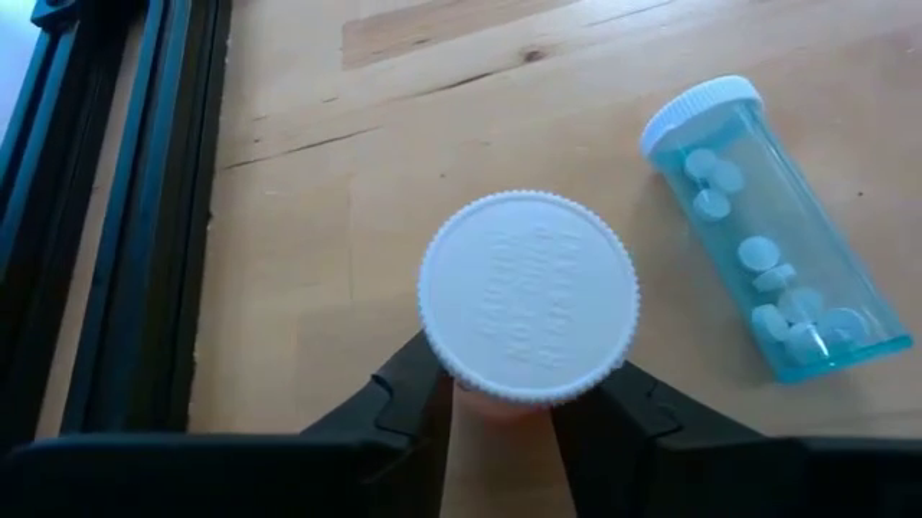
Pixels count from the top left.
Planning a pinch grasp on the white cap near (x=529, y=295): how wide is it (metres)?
0.032
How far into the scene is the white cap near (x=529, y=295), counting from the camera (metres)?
0.068
